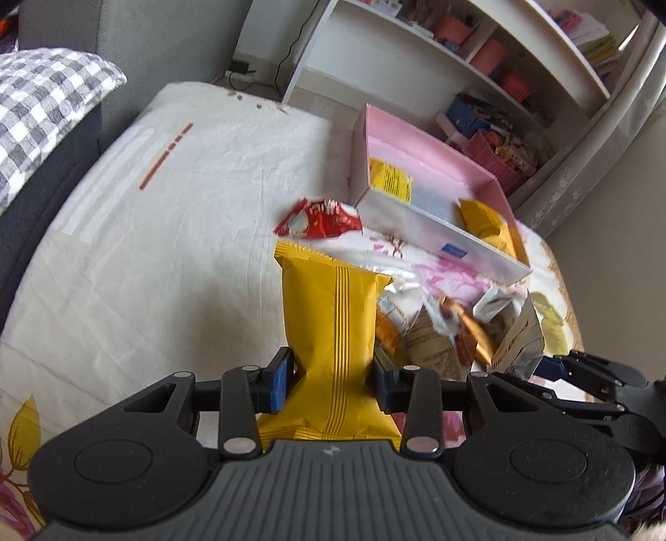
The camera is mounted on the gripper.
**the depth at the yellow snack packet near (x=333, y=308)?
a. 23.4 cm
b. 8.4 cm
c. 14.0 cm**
c.

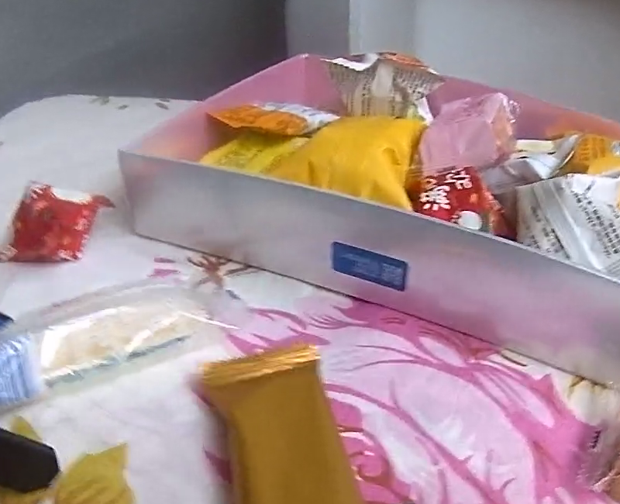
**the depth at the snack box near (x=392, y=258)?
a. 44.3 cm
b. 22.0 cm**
b.

